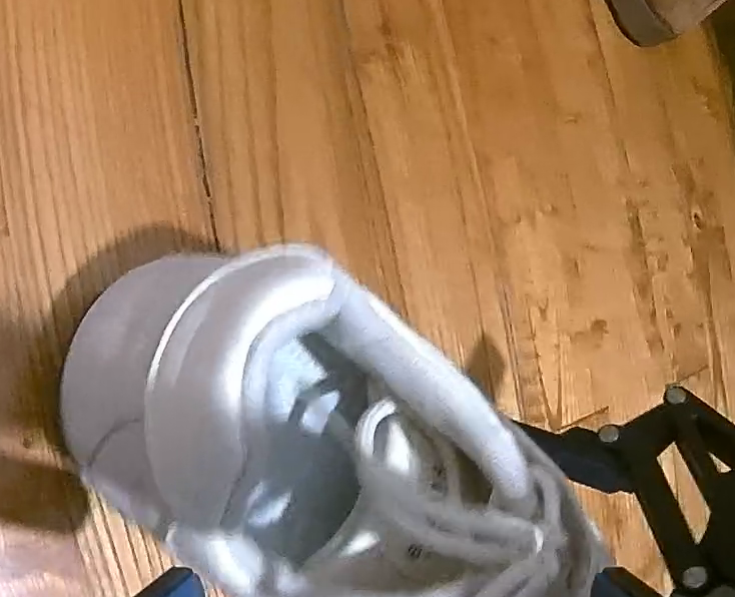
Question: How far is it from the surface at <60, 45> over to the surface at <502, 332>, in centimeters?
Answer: about 22.2 cm

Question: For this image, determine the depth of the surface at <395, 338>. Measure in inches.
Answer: about 7.0 in

